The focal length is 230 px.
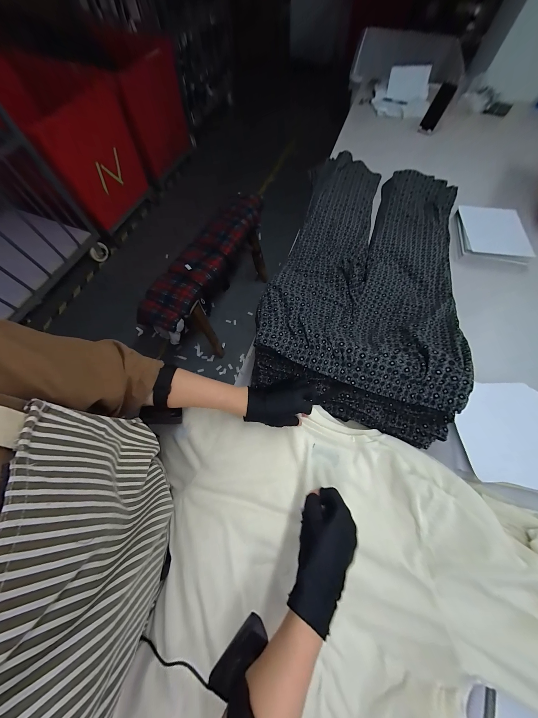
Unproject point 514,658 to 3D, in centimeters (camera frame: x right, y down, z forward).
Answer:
(34.9, 42.5, 32.6)

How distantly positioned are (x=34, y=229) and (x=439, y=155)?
2647mm

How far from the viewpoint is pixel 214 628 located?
0.353 meters

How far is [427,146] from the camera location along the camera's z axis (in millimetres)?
1341

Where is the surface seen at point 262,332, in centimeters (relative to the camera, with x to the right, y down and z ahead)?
(-1.3, -5.3, 45.2)

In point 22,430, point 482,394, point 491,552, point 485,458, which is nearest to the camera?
point 22,430

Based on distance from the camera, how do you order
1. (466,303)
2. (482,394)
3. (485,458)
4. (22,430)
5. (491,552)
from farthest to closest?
(466,303)
(482,394)
(485,458)
(491,552)
(22,430)

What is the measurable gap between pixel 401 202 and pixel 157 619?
134.8 centimetres

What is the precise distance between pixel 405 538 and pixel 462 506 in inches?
4.48

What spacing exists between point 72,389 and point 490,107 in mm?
2389

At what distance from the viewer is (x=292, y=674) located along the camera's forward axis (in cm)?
20.7

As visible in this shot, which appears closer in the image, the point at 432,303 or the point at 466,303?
the point at 432,303

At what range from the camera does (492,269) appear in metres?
0.832

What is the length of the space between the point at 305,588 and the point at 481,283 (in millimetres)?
1101

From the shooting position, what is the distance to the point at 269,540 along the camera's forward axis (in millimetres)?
416

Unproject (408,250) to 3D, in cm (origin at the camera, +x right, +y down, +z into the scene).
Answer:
(47.3, -36.8, 77.4)

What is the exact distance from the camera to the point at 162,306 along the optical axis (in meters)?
1.070

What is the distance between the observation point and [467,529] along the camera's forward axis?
37.8 centimetres

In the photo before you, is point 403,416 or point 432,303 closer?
point 403,416

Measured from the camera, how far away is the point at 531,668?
32.1 centimetres

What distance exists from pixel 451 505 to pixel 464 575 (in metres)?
0.094

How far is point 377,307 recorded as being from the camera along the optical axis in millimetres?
626

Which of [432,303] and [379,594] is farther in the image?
[432,303]
